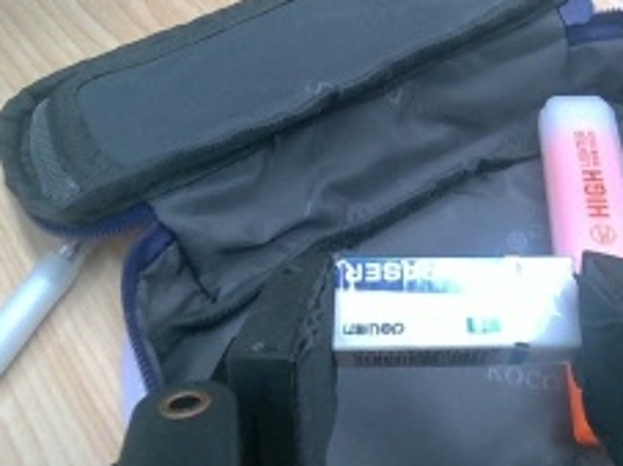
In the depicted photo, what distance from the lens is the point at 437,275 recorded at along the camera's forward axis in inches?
3.55

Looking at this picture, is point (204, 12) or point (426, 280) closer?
point (426, 280)

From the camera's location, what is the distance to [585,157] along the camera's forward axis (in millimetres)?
178

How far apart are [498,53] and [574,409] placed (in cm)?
12.5

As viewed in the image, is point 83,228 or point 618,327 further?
point 83,228

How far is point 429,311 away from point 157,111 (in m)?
0.149

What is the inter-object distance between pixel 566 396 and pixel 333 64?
5.05 inches

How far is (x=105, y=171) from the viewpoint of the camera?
186 millimetres

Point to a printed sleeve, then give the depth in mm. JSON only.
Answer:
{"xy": [454, 305], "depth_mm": 87}

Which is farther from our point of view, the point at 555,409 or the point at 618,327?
the point at 555,409

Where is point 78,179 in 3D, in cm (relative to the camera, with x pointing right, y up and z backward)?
(-6.7, 1.5, -18.9)

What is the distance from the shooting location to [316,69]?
203 millimetres

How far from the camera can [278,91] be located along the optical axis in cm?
20.0

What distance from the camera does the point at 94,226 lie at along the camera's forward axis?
183 millimetres

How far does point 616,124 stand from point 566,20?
43 millimetres

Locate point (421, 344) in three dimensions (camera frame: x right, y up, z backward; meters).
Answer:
(0.016, -0.016, -0.084)

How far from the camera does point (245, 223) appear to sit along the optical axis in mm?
187

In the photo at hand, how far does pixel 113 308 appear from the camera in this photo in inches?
7.69
